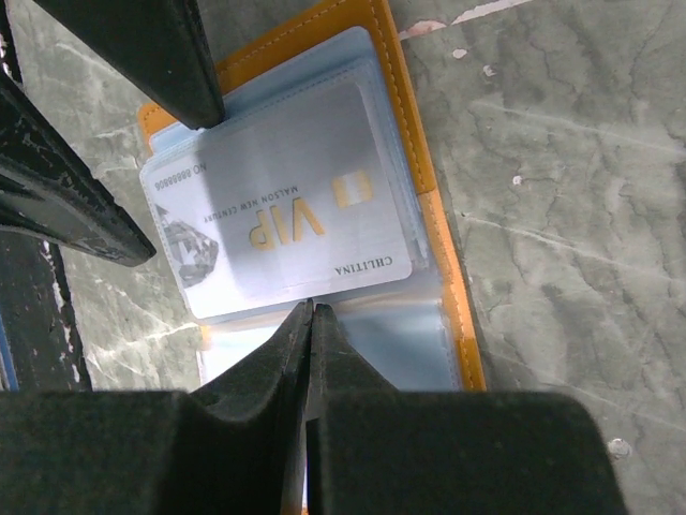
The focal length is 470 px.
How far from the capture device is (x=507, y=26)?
0.378 ft

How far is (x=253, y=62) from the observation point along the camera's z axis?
0.472ft

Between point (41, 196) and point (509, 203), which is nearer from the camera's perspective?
point (41, 196)

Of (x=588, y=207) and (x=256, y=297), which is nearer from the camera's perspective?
(x=588, y=207)

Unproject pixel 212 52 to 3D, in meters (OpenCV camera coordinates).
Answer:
(-0.044, -0.070, 0.156)

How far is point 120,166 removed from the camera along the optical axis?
187mm

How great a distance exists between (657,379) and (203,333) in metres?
0.148

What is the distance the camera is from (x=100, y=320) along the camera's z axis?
0.700 ft

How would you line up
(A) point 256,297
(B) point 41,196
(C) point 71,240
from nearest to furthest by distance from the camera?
(B) point 41,196 → (C) point 71,240 → (A) point 256,297

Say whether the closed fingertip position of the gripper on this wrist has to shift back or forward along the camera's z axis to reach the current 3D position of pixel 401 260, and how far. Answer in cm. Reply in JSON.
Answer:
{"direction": "back", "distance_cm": 2.1}

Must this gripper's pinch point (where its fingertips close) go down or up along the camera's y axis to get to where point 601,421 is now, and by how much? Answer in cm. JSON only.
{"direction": "down", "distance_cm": 2.5}

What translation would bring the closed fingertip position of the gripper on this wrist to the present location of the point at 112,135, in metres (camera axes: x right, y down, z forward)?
(-0.085, -0.068, 0.037)

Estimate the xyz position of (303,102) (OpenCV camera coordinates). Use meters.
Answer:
(-0.011, -0.043, 0.130)

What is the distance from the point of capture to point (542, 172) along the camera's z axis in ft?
0.388

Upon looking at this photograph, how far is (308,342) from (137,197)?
0.116 metres

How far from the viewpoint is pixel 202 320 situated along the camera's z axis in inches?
6.80

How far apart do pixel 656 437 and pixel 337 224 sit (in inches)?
3.89

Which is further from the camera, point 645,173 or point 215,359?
point 215,359

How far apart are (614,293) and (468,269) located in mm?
36

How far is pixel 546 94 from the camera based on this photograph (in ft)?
0.376

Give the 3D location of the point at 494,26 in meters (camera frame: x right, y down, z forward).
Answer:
(0.038, -0.058, 0.117)

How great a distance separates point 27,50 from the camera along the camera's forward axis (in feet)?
0.660

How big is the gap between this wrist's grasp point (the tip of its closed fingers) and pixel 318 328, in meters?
0.031

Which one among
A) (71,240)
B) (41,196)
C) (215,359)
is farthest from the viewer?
(215,359)

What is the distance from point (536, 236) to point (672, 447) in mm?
62

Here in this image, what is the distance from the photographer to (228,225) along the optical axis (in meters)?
0.150

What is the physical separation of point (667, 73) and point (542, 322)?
0.065m
